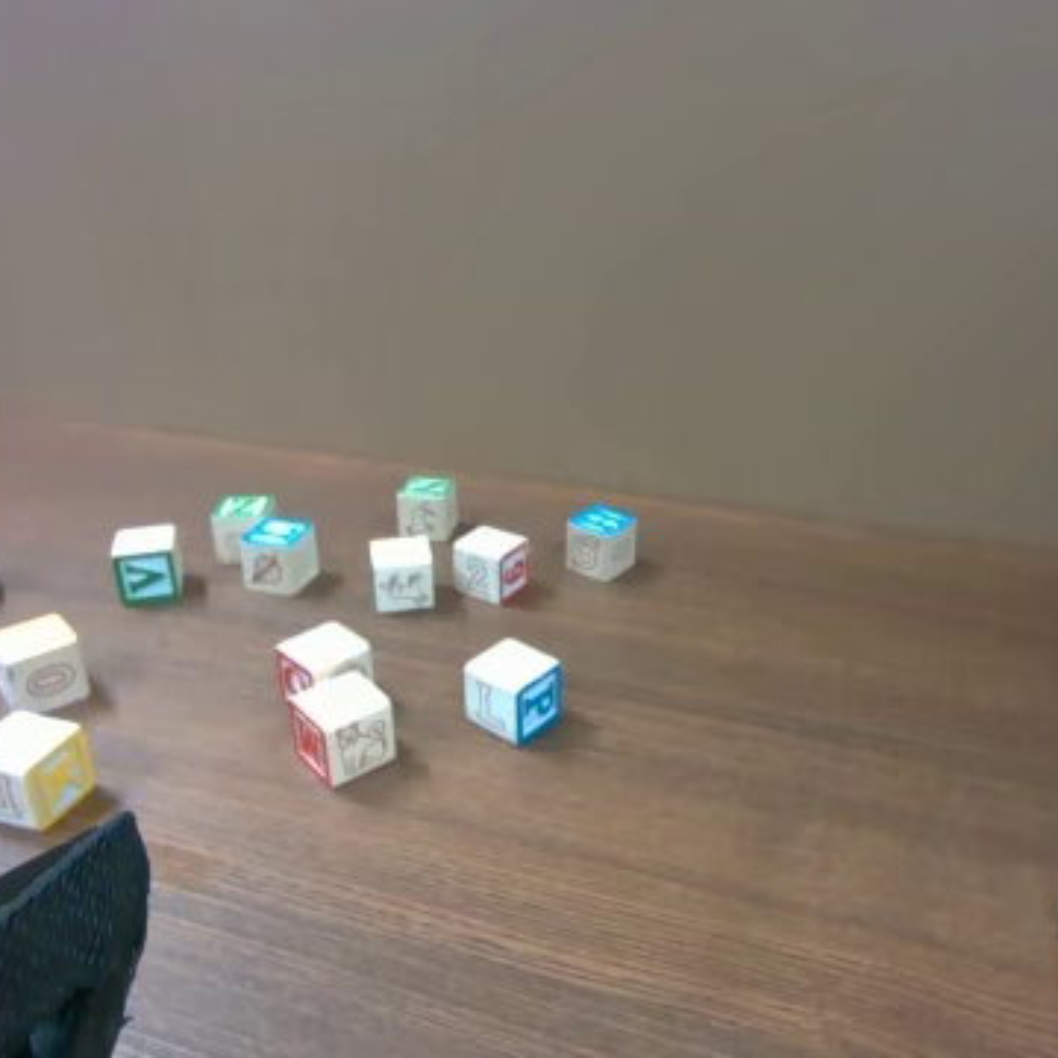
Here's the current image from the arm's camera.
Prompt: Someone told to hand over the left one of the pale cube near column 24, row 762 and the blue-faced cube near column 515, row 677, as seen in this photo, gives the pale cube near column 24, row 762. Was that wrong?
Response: no

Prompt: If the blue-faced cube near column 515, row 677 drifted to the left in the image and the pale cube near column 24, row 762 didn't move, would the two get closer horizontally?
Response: yes

